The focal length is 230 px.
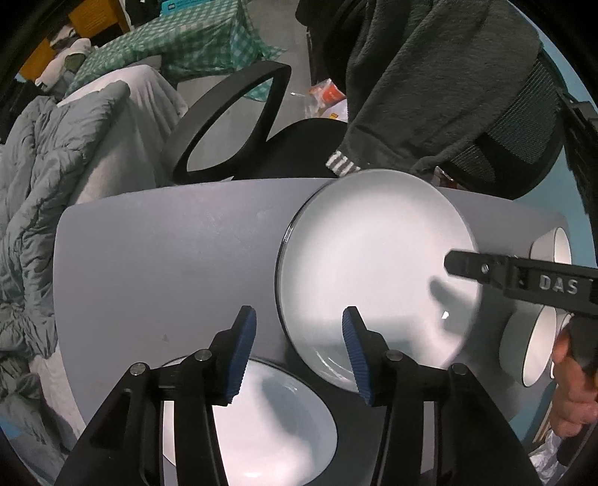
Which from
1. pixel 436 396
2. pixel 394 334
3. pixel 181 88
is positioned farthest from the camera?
pixel 181 88

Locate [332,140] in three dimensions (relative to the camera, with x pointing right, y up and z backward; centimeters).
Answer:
(7.3, 23.1, -43.5)

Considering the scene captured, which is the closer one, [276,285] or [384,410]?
[276,285]

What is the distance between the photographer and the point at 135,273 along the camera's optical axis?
0.176 m

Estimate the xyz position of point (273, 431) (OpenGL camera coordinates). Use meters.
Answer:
(-0.022, -0.163, -0.160)

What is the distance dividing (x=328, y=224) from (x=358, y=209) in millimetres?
27

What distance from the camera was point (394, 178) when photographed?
0.156 m

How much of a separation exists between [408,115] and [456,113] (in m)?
0.092

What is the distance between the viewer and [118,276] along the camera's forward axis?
0.570 feet

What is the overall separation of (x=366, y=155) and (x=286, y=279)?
0.374 m

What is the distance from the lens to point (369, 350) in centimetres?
8.3

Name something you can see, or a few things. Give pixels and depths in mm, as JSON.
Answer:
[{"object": "counter", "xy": [168, 261], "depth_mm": 180}]

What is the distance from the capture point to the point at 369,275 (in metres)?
0.177

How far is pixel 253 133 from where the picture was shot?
0.423m

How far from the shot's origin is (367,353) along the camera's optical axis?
0.082 meters

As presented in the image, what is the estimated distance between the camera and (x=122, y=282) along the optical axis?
0.174m

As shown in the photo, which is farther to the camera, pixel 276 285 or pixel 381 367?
pixel 276 285

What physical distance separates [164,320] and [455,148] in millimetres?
499
